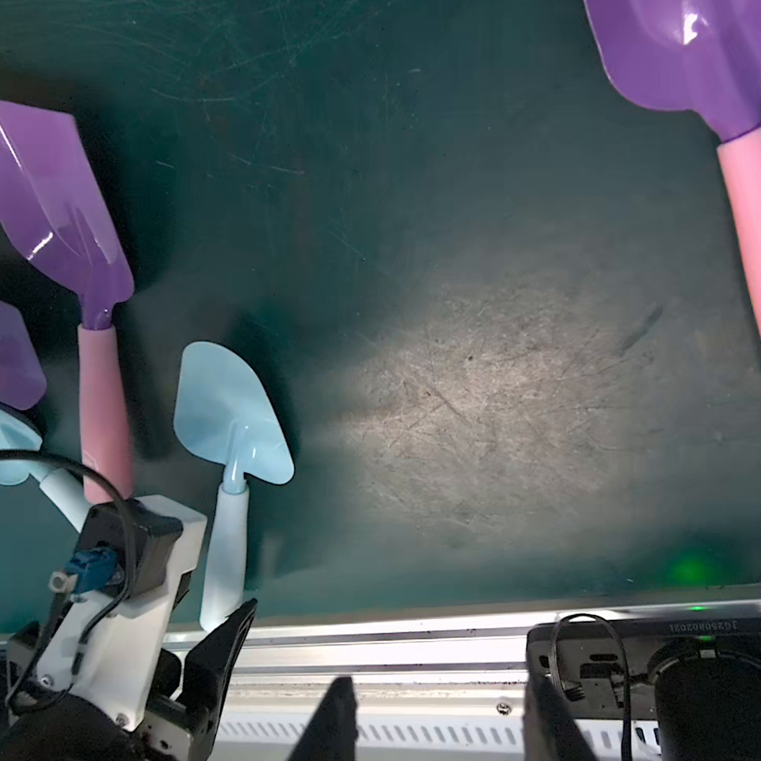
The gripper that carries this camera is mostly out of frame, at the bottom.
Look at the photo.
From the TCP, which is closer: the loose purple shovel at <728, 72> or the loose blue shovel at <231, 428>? The loose purple shovel is nearest.
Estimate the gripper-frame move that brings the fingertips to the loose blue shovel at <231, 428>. The TCP reaches the loose blue shovel at <231, 428> after a tool-frame translation of 112 mm to the left, 51 mm down and 199 mm forward.
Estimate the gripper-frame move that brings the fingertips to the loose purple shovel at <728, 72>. Move the gripper 96 mm to the right, 103 mm up and 140 mm forward.
